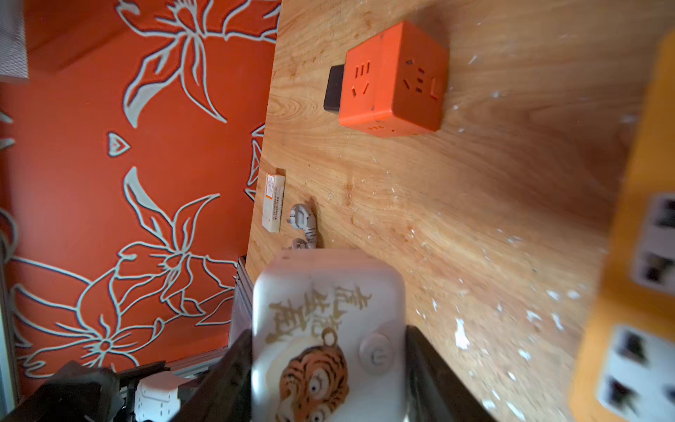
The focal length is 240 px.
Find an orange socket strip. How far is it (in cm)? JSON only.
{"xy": [394, 80], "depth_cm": 15.8}
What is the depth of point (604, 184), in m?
0.118
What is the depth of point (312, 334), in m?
0.078
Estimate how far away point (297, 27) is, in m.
0.406
